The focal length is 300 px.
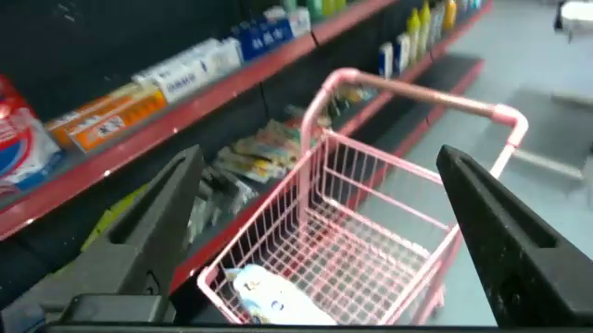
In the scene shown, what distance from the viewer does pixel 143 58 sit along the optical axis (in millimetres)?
856

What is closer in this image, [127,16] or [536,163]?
[127,16]

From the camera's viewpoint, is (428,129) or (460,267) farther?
(428,129)

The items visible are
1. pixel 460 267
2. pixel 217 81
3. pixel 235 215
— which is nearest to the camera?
pixel 217 81

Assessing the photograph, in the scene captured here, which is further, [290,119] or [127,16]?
[290,119]

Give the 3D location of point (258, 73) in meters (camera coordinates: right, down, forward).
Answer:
(-0.085, -0.233, 0.755)

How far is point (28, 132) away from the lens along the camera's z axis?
0.516 m

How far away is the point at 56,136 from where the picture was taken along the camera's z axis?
0.572m

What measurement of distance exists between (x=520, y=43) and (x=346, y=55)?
1724 millimetres

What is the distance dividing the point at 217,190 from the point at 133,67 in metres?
0.422

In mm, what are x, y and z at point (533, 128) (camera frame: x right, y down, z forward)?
(1348, -220, 1686)

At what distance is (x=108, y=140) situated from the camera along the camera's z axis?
60.5cm

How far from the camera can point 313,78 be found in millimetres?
1343

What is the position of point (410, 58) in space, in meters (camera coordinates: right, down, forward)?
(0.531, -0.487, 1.356)

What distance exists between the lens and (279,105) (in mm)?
1260

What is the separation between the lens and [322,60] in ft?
4.412

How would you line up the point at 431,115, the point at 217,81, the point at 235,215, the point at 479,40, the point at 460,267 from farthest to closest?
the point at 479,40, the point at 431,115, the point at 460,267, the point at 235,215, the point at 217,81

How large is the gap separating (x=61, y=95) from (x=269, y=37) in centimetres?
53.4

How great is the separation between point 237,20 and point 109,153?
2.148 feet

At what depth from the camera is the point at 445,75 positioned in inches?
73.10

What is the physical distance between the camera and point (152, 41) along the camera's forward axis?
0.857 metres

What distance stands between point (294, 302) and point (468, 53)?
239.6cm

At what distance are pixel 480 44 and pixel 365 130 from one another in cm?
152.7
